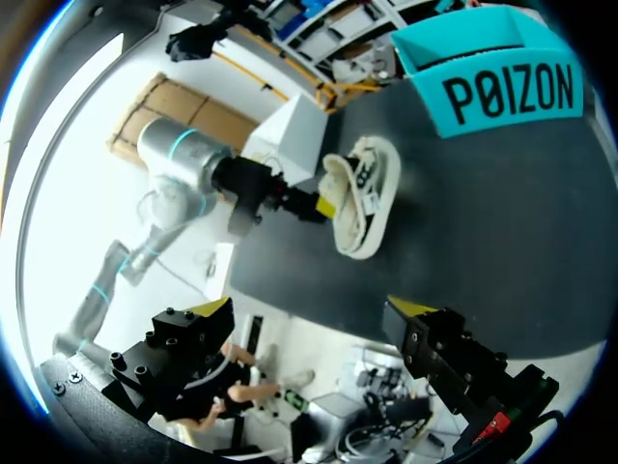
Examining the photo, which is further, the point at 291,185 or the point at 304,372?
the point at 304,372

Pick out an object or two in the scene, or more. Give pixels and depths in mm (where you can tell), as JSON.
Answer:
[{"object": "shoebox", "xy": [503, 91]}, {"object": "shoe", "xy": [362, 208], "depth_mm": 334}]

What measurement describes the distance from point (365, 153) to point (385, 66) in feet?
5.02

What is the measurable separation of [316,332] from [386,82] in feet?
6.57

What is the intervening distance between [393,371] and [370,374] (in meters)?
0.12

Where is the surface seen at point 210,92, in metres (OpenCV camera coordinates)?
(-0.953, -1.317, 1.467)

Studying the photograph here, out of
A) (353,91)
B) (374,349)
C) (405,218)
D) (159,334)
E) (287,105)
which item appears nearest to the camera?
(159,334)

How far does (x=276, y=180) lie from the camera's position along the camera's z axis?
0.29m

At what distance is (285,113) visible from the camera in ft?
2.22

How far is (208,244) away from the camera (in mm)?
1499

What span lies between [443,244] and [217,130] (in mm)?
1730

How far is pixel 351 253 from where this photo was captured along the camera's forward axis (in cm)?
35.3

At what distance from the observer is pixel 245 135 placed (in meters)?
1.58

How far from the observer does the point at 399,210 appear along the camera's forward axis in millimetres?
353

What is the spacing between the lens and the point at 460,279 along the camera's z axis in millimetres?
233

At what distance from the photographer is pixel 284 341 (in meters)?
1.46

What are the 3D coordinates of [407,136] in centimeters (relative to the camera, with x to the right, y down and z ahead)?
(21.4, -20.7, 38.7)

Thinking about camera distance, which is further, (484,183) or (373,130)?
(373,130)
